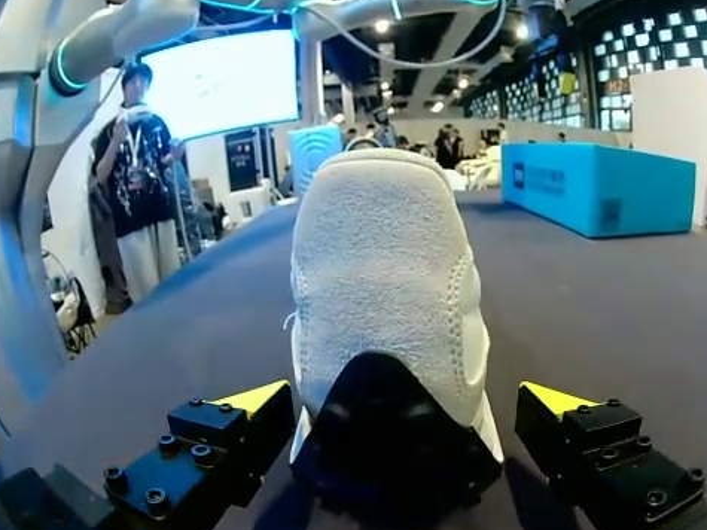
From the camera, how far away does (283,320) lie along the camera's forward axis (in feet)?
0.860

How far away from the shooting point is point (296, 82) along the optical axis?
5.631ft

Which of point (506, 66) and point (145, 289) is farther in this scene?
point (506, 66)

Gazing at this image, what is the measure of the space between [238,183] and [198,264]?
4.192 m

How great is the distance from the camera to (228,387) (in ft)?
0.598

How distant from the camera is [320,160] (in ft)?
10.063

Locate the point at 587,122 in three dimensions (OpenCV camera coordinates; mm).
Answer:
(4474, -2934, 4457)

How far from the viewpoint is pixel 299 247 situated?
80mm

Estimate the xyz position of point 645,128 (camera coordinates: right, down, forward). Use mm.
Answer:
(4784, -2447, 3180)

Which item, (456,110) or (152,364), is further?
(456,110)

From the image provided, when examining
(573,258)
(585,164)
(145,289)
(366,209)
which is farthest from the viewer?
(145,289)

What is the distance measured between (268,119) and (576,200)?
1797mm

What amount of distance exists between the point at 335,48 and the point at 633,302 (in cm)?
664.6

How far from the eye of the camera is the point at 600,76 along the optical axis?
3.816m

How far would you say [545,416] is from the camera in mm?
74

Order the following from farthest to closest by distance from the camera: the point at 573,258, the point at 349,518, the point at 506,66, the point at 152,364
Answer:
1. the point at 506,66
2. the point at 573,258
3. the point at 152,364
4. the point at 349,518

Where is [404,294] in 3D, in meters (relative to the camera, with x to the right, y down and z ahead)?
(0.011, 0.006, 0.069)

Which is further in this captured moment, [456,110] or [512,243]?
[456,110]

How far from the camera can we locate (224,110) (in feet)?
5.434

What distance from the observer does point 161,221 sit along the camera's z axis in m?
1.476

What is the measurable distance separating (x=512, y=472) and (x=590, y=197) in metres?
0.414

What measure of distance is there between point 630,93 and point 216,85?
20.374 ft
